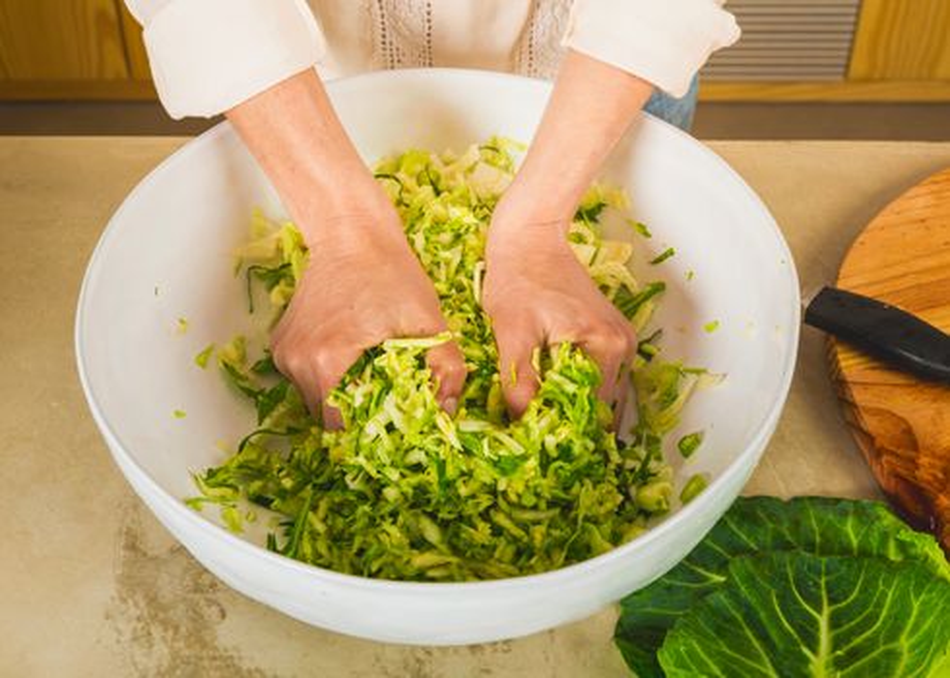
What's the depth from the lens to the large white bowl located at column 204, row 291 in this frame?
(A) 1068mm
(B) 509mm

(A) 1068mm

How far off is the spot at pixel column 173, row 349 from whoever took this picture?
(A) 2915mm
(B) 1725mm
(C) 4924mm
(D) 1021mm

(D) 1021mm

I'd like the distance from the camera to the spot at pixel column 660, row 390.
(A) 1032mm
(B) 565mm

(A) 1032mm

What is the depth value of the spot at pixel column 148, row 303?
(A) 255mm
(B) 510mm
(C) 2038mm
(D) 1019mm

(D) 1019mm

